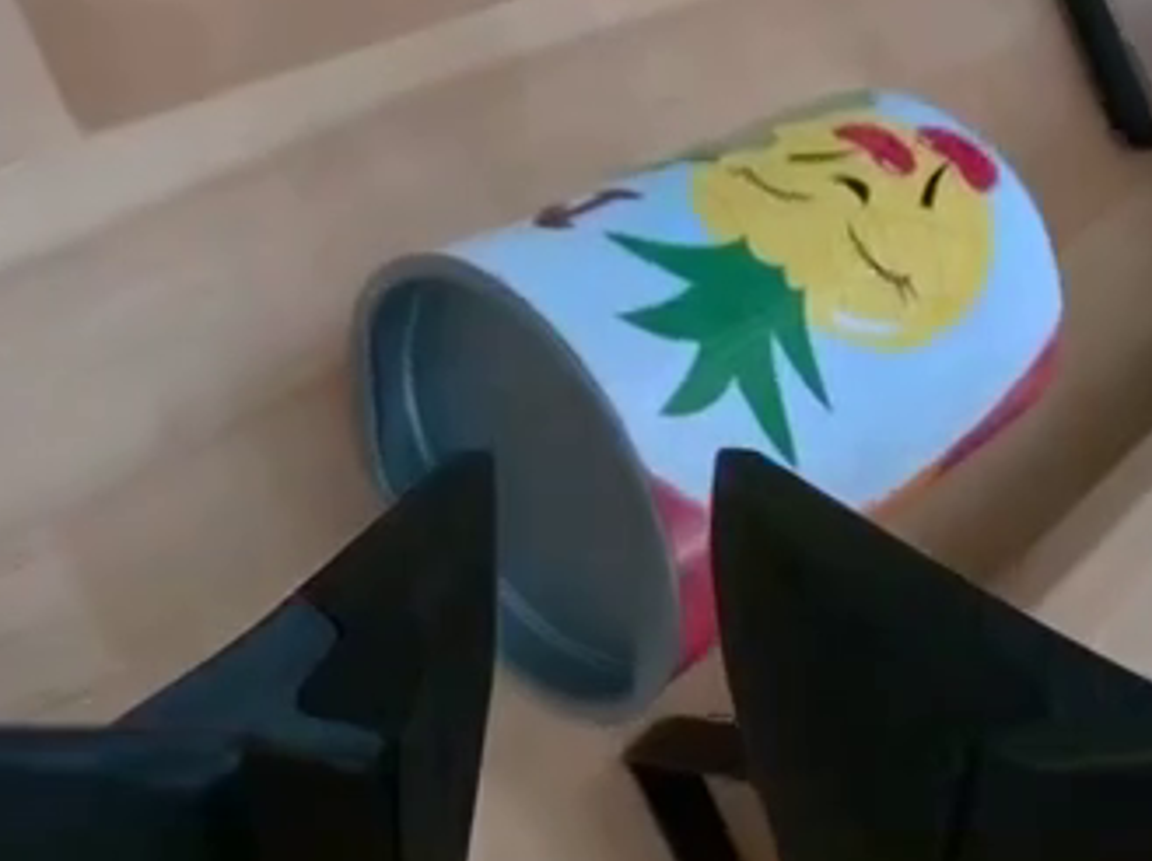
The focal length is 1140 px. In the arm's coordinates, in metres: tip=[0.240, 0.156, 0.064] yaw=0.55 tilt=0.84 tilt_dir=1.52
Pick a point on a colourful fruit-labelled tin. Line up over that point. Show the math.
Colourful fruit-labelled tin: at (782, 299)
Where the gripper would land: (313, 550)
Offset right in the image ≈ 0.032 m
Offset up in the image ≈ 0.026 m
Image right, in the arm's axes = (cos(yaw), sin(yaw)) = (cos(0.55), sin(0.55)) = (0.853, 0.523)
Image up, in the arm's axes = (-sin(yaw), cos(yaw)) = (-0.523, 0.853)
Move = offset right × image right + offset up × image up = 0.032 × (0.853, 0.523) + 0.026 × (-0.523, 0.853) = (0.014, 0.039) m
New position = tip + move = (0.240, 0.156) + (0.014, 0.039) = (0.254, 0.195) m
Distance to move = √(0.014² + 0.039²) = 0.041 m
Lined up before moving (within 0.02 m)? 0.041 ≥ 0.02, so no
